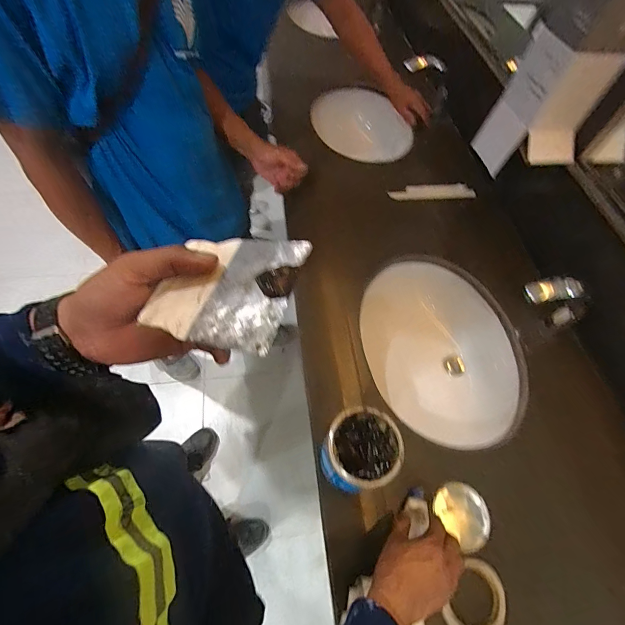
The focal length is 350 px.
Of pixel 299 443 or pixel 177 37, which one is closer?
pixel 177 37

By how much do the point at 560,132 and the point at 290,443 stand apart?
1250 millimetres

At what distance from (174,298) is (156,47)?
502 millimetres

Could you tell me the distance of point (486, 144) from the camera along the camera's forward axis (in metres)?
0.79

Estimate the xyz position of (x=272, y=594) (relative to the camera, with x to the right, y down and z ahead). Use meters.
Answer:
(-0.135, 0.940, 1.150)

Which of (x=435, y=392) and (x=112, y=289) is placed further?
(x=435, y=392)

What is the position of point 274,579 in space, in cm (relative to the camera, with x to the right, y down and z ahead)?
(-12.9, 90.9, 117.4)

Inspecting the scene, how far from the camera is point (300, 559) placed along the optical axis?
1.20 metres

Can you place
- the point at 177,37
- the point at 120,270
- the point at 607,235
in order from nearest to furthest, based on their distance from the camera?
the point at 120,270
the point at 177,37
the point at 607,235

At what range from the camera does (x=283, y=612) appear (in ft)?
3.69

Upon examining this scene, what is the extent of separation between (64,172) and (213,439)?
3.304ft

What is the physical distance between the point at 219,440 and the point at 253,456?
0.489 feet

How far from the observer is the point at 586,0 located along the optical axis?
1.843 ft

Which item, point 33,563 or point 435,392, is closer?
point 33,563

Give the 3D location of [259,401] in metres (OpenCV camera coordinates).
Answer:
(-0.224, 0.375, 1.456)

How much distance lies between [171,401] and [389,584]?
120.8 centimetres

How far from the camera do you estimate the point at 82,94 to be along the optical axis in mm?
601

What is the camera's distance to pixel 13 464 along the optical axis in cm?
33.6

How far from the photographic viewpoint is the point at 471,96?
41.95 inches

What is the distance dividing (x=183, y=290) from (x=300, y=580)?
131.3 centimetres

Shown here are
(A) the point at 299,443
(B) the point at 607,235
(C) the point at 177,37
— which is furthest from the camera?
(A) the point at 299,443

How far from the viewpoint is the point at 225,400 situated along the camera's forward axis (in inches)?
57.49

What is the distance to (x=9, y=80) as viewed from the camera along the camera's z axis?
1.995 feet
